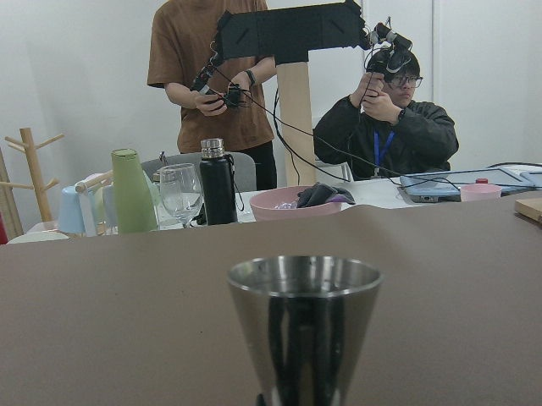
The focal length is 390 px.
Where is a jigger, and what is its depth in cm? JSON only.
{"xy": [303, 308], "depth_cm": 13.4}
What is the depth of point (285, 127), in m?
1.21
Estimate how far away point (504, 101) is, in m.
2.56
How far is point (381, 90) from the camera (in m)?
1.28
